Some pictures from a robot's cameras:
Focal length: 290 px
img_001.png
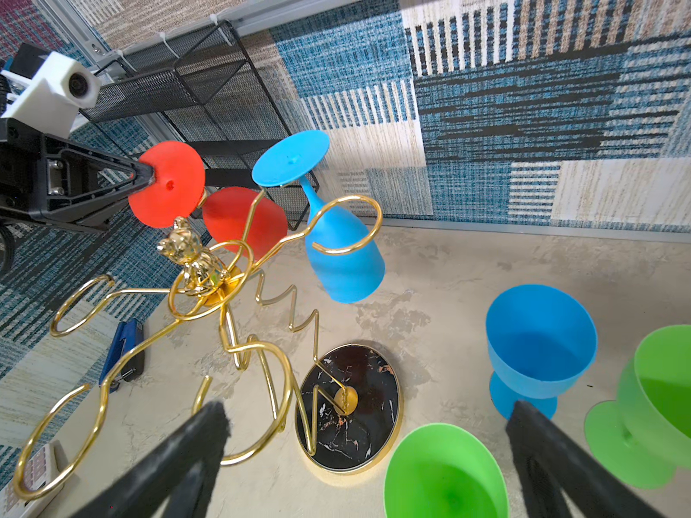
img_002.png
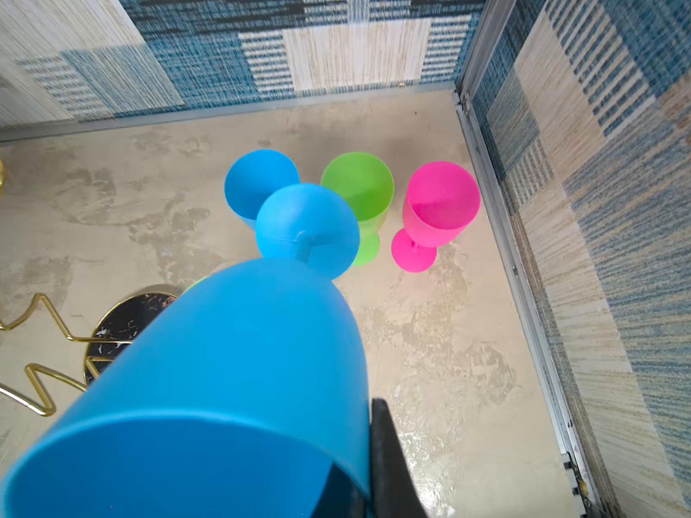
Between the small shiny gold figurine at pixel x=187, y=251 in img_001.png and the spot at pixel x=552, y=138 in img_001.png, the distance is 48.0 cm.
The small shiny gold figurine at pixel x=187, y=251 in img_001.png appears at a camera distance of 19.6 cm.
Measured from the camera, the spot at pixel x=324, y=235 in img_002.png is 21.0 cm away.
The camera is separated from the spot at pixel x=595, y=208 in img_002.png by 34.6 cm.
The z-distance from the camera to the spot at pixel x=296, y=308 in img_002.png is 9.0 cm.
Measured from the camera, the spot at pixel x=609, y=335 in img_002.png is 35.0 cm away.
